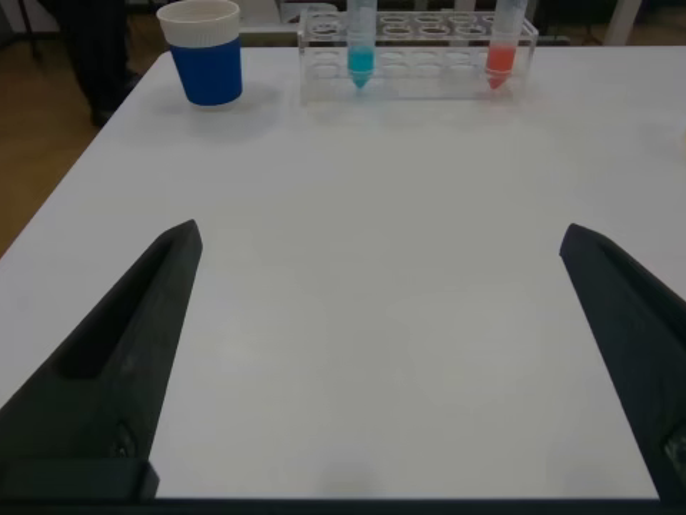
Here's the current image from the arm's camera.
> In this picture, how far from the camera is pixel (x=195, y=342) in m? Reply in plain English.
0.27 m, roughly.
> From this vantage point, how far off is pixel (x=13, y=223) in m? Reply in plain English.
I'd estimate 1.49 m.
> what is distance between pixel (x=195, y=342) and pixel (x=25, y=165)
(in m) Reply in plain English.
That's roughly 1.89 m.
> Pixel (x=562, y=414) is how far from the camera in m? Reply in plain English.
Looks like 0.24 m.
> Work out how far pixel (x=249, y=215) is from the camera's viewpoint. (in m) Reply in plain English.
I'd estimate 0.36 m.
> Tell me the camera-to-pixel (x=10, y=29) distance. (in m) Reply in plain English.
That's 2.66 m.
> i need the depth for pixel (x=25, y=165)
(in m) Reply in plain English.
Somewhere near 1.74 m.
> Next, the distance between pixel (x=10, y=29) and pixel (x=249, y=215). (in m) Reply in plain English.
3.23 m
